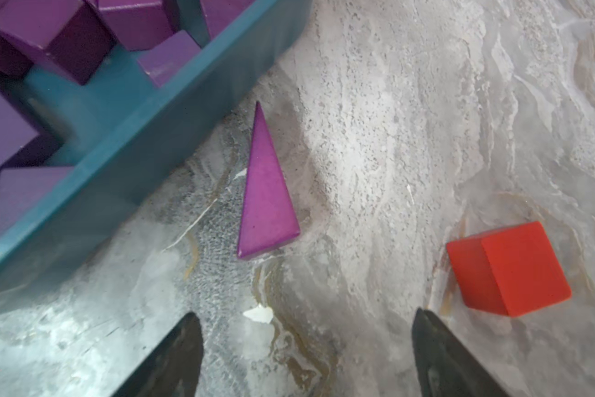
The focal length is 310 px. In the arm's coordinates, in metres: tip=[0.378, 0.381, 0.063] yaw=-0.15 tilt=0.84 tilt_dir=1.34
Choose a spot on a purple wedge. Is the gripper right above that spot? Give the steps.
Purple wedge: pixel (266, 194)
Spot straight below the gripper: (303, 315)
Gap right in the image ≈ -0.018 m
Gap up in the image ≈ 0.044 m
Image right, in the arm's axes = (cos(yaw), sin(yaw)) = (cos(-0.15), sin(-0.15)) = (0.989, -0.149)
Image up, in the arm's axes = (-sin(yaw), cos(yaw)) = (0.149, 0.989)
Move = gap right × image right + gap up × image up = -0.018 × (0.989, -0.149) + 0.044 × (0.149, 0.989) = (-0.011, 0.046) m
New position = tip + move = (0.378, 0.381) + (-0.011, 0.046) = (0.367, 0.427) m
Distance to move = √((-0.011)² + 0.046²) = 0.047 m
Lined up (within 0.02 m)? 0.047 ≥ 0.02, so no
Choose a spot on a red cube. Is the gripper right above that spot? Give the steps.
Red cube: pixel (507, 267)
Spot straight below the gripper: (303, 315)
Gap right in the image ≈ 0.081 m
Gap up in the image ≈ 0.018 m
Image right, in the arm's axes = (cos(yaw), sin(yaw)) = (cos(-0.15), sin(-0.15)) = (0.989, -0.149)
Image up, in the arm's axes = (-sin(yaw), cos(yaw)) = (0.149, 0.989)
Move = gap right × image right + gap up × image up = 0.081 × (0.989, -0.149) + 0.018 × (0.149, 0.989) = (0.083, 0.006) m
New position = tip + move = (0.378, 0.381) + (0.083, 0.006) = (0.461, 0.387) m
Distance to move = √(0.083² + 0.006²) = 0.083 m
Lined up (within 0.02 m)? 0.083 ≥ 0.02, so no
